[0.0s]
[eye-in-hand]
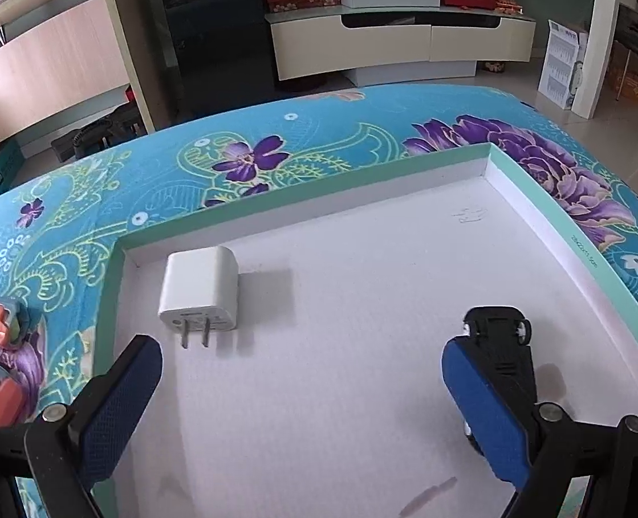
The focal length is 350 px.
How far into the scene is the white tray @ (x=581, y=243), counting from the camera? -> ~17.7cm
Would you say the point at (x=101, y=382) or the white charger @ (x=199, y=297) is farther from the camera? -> the white charger @ (x=199, y=297)
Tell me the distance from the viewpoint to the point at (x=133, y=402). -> ~8.5cm
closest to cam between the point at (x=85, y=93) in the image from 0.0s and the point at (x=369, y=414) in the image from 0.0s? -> the point at (x=369, y=414) in the image from 0.0s
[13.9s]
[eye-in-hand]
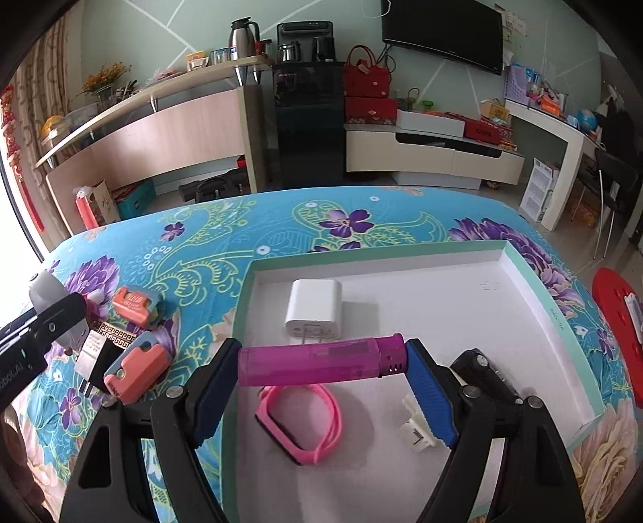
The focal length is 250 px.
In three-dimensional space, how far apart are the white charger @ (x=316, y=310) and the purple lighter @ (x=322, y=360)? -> ~7.7cm
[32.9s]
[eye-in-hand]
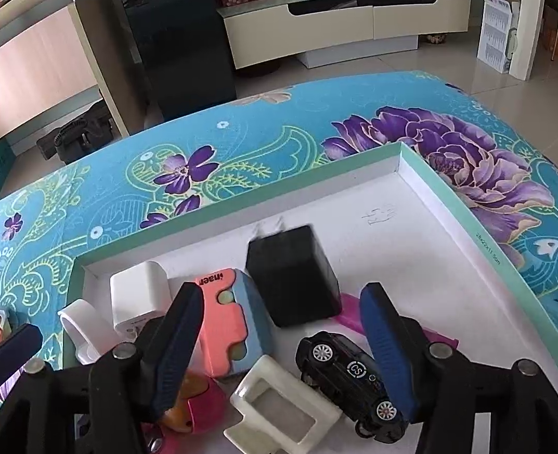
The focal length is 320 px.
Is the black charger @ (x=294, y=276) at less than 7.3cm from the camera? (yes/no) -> no
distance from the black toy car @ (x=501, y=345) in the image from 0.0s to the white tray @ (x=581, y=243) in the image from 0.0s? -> ~10.2cm
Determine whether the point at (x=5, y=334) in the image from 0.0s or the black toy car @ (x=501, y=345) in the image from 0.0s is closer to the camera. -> the black toy car @ (x=501, y=345) in the image from 0.0s
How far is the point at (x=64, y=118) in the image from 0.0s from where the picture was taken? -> ~121.6cm
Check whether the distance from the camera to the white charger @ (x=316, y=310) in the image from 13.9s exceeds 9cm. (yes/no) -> yes
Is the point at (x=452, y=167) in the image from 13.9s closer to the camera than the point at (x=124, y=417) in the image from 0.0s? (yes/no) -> no
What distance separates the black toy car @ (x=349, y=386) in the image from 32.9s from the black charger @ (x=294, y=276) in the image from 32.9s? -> ~6.2cm
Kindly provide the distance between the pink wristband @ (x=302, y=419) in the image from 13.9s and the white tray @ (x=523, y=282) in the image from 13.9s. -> ~26.1cm
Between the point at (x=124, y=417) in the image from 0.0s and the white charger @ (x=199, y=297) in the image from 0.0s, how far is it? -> ~10.1cm
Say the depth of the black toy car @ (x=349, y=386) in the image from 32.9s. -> ~13.8cm
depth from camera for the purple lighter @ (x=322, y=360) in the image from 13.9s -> ~10.6cm
